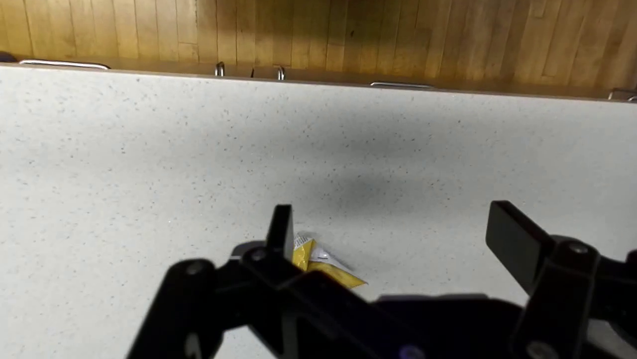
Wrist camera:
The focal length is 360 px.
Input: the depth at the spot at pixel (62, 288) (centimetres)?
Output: 40.9
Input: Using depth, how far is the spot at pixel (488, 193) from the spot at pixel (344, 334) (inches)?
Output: 17.0
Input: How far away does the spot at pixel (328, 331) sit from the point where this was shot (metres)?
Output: 0.081
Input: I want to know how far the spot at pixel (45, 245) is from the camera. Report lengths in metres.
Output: 0.390
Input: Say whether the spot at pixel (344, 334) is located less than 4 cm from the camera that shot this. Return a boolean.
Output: False
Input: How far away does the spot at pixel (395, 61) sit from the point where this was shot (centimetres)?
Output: 123.7
